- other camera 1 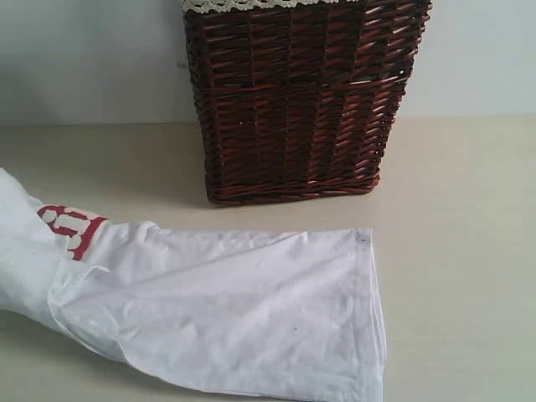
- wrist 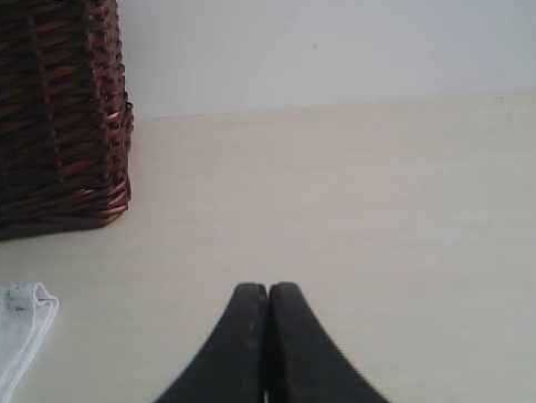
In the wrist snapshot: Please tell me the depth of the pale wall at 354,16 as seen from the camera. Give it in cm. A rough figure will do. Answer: about 61 cm
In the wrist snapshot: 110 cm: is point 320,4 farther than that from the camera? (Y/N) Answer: N
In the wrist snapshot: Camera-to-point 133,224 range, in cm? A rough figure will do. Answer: about 49 cm
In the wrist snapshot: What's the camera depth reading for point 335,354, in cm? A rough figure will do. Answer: about 9 cm
